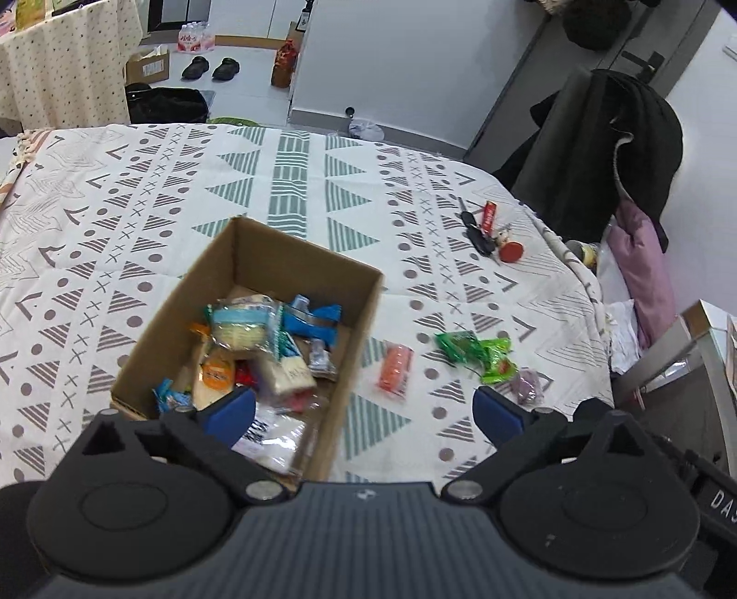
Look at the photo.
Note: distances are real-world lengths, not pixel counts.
I want to know how far the point at x=431, y=114 is from the point at x=454, y=361. -> 147.5 cm
Estimate how far from the lens the open brown cardboard box located at x=323, y=272 is. -> 32.3 cm
